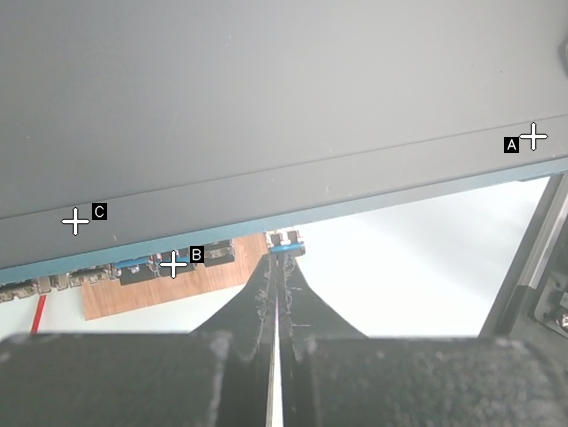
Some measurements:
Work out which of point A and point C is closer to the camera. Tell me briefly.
Closer: point C

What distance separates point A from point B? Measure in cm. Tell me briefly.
Just about 13.8 cm.

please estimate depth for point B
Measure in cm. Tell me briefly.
Around 13.8 cm.

